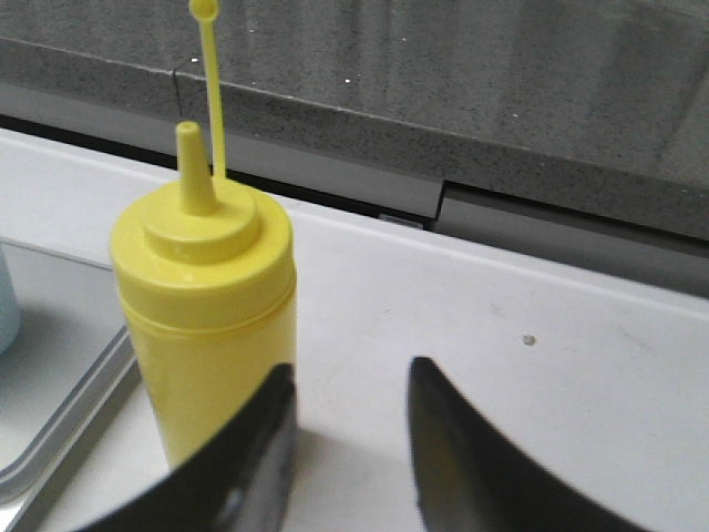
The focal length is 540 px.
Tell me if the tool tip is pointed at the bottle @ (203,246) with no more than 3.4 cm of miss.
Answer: No
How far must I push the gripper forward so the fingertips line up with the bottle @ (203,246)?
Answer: 0.059 m
